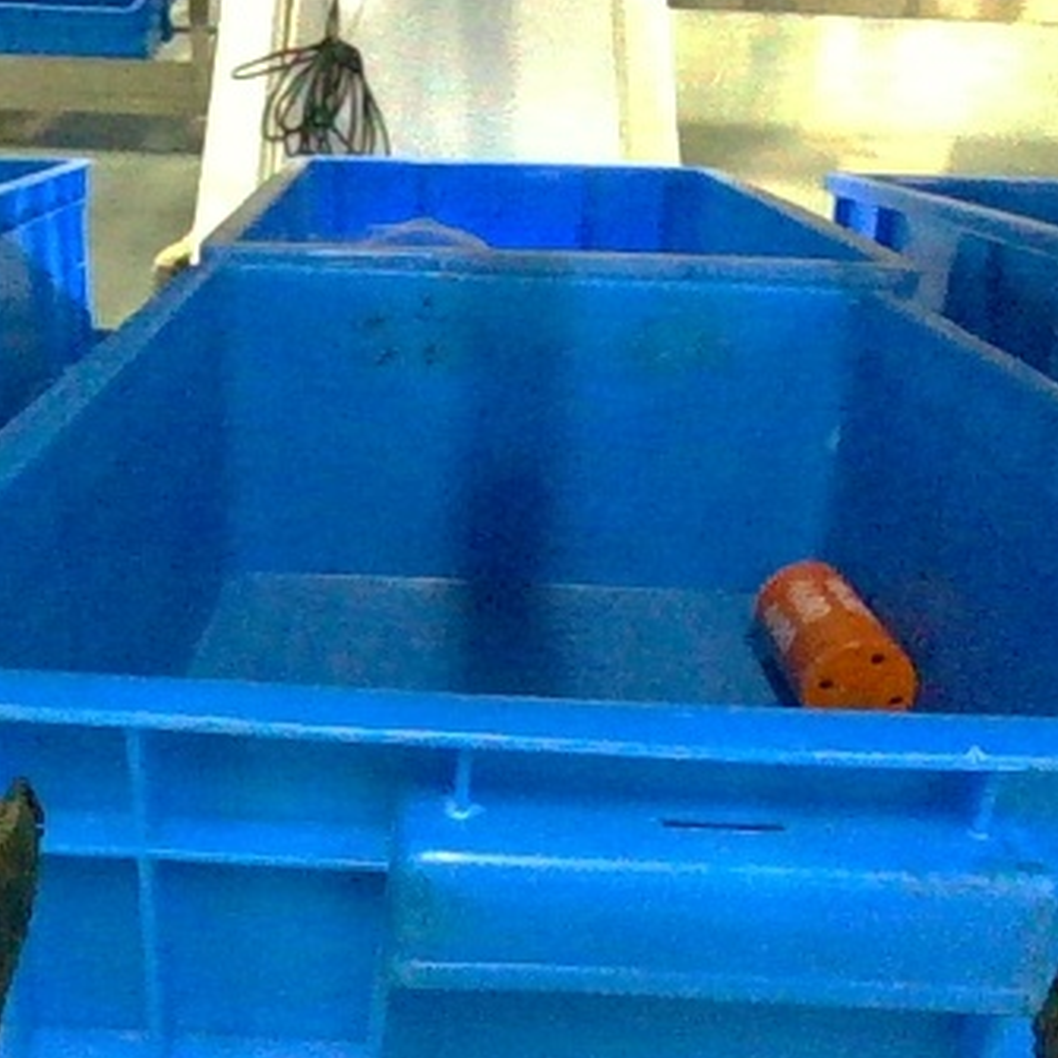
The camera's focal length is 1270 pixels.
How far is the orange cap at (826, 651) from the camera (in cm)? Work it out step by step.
Physical size ≈ 4.6 cm
Edges: (782, 681), (880, 616)
Size in pixels = √((880 − 782)² + (681 − 616)²) = 118 px
Distance from the camera = focal length × physical size ÷ size in pixels = 1270 × 4.6 ÷ 118 = 49.5 cm
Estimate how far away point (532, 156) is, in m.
1.250
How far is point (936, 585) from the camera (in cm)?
48.7
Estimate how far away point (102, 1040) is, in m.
0.230
